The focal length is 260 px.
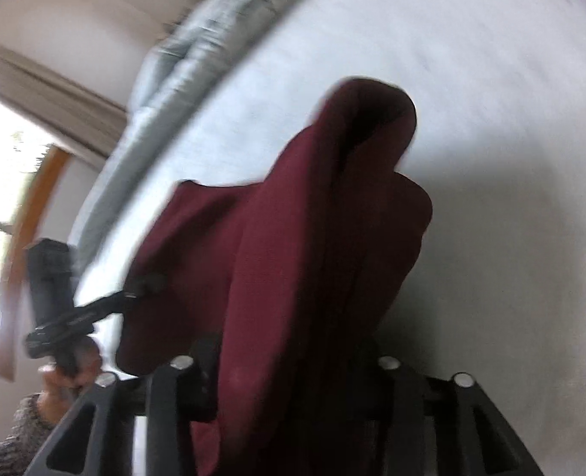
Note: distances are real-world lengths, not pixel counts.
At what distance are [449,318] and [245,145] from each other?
1.087 feet

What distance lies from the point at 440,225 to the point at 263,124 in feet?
0.947

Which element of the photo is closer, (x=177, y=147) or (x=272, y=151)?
(x=272, y=151)

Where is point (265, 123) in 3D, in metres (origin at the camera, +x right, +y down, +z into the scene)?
(-0.037, -0.163, 0.348)

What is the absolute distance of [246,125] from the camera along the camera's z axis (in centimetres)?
38.8

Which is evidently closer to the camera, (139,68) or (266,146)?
(266,146)

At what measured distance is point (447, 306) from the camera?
0.125 m

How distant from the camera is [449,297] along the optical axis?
126 mm

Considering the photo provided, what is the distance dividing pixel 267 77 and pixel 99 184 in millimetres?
595

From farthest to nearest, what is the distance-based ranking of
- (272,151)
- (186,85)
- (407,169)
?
(186,85)
(272,151)
(407,169)

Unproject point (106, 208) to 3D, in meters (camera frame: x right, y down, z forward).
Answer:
(-0.573, -0.098, 0.666)

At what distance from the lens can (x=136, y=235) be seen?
53.5 cm

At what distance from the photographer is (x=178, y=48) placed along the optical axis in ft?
2.214

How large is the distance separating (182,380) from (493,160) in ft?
0.668

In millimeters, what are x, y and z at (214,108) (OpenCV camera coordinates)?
(-180, -303, 543)

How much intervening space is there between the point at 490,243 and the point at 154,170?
75.0 centimetres

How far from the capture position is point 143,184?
0.672m

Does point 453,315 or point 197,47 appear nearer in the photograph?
point 453,315

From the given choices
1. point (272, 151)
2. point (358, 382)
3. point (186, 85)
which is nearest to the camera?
point (358, 382)

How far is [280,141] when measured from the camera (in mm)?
303

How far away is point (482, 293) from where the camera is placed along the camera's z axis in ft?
0.375

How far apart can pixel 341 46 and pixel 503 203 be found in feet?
1.074

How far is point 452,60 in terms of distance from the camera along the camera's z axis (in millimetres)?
178
